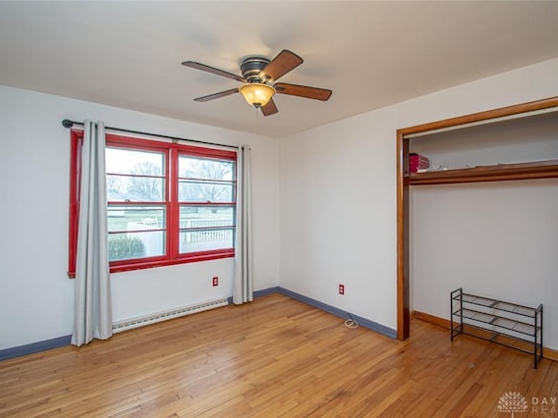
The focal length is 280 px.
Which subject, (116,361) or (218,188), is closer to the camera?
(116,361)

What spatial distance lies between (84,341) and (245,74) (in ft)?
10.1

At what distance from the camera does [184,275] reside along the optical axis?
3.79m

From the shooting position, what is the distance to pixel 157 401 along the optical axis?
2.13 metres

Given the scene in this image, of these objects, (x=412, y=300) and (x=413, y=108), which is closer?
(x=413, y=108)

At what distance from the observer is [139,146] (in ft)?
11.5

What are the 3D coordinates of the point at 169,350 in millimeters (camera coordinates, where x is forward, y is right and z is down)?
(2885, -1086, 1418)

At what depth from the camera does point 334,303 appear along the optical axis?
148 inches

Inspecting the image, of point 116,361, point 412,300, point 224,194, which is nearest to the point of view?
point 116,361

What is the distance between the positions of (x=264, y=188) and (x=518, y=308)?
3.49 m

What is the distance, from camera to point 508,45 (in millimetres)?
1878

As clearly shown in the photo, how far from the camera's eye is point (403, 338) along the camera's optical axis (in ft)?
9.66

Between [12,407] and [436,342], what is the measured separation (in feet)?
12.0

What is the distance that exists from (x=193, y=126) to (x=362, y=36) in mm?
2644

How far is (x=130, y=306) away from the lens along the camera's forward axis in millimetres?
3409

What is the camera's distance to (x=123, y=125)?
11.0ft

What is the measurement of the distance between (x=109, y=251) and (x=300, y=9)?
3.14m

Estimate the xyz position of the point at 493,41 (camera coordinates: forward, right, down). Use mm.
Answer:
(1837, 1452, -1131)

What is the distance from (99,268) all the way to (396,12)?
3.47m

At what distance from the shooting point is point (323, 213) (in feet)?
12.9

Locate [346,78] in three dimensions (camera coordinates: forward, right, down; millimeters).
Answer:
(2434, 591, -1133)

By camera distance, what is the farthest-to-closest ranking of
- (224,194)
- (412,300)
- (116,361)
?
(224,194) > (412,300) > (116,361)

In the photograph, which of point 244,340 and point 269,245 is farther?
point 269,245
